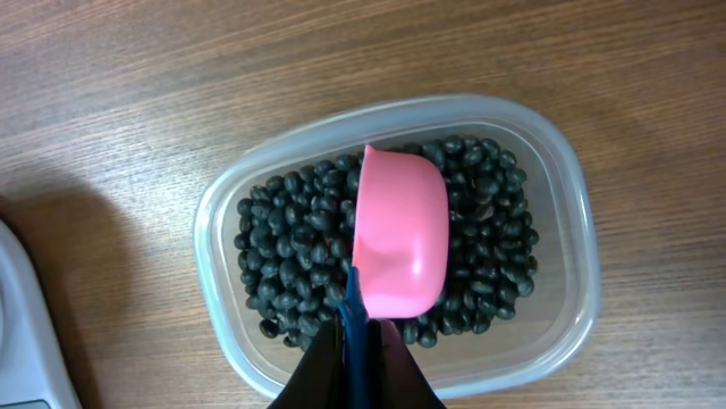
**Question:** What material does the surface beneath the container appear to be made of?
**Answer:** The surface appears to be made of wood or a wood-effect material.

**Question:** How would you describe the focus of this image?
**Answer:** Slightly soft, but generally clear.

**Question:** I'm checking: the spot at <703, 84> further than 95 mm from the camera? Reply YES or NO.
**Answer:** YES.

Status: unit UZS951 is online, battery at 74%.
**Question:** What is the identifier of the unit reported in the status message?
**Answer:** The unit identifier is UZS951.

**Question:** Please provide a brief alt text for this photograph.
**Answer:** Pink scoop resting on black beans in a translucent container.

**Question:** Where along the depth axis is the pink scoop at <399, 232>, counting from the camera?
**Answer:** 133 mm.

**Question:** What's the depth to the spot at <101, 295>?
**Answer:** 259 mm.

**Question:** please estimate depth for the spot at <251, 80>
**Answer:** 223 mm.

